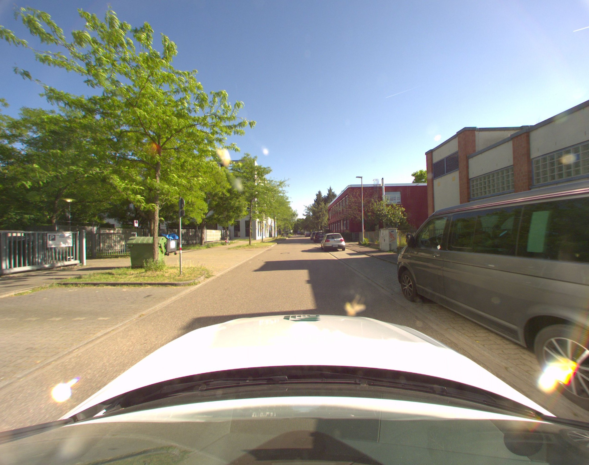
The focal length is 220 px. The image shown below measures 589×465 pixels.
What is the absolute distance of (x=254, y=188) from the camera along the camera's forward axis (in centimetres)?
2321

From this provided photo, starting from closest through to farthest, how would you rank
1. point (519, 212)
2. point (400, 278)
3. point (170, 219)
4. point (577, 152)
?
point (519, 212), point (400, 278), point (577, 152), point (170, 219)

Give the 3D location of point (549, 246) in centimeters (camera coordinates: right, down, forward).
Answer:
(236, 14, 207)

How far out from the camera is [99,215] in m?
22.9

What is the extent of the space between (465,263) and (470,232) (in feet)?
1.44

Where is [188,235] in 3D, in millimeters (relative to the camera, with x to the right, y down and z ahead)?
(-15890, 628, 31883)

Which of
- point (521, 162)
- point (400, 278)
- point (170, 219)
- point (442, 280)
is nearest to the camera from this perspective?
point (442, 280)

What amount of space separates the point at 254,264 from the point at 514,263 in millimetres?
10065

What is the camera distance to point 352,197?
3492 centimetres

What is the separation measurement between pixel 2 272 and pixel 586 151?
19.2 m

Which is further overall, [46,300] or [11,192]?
[11,192]

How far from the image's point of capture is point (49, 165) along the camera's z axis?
7190mm

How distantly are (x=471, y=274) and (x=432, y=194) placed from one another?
12.2 metres

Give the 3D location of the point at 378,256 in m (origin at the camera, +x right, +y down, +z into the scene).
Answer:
(4.54, 1.43, 12.48)

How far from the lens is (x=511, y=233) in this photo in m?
2.52

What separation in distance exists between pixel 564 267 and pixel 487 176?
10.1m

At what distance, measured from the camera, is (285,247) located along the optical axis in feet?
78.2

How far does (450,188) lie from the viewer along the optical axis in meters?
11.9

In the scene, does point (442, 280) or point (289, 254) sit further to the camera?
point (289, 254)

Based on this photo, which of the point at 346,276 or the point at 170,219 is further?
the point at 170,219

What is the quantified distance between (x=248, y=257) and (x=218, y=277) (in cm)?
677

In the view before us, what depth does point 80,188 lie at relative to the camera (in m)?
17.4

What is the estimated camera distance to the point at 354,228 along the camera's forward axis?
34833mm
